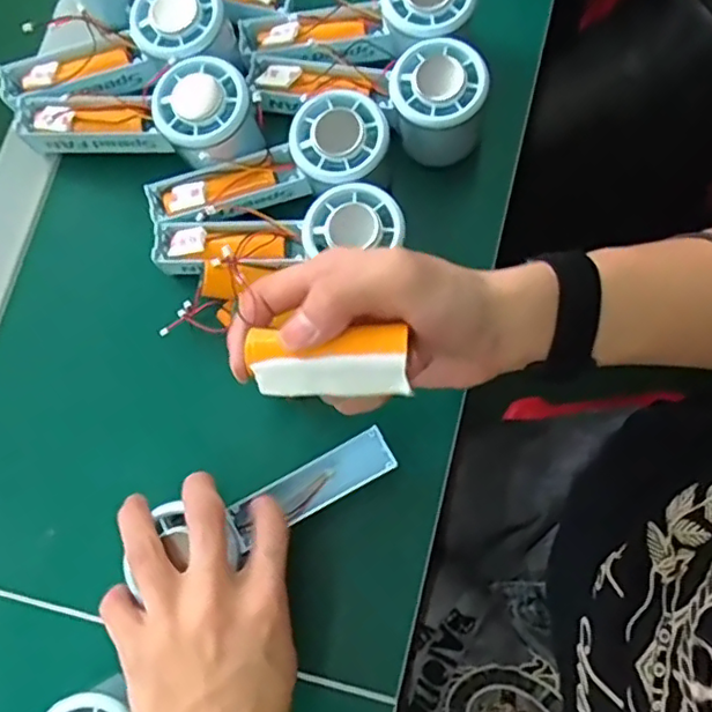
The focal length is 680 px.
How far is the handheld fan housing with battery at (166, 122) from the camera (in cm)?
42.5
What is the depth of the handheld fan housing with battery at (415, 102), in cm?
42.9
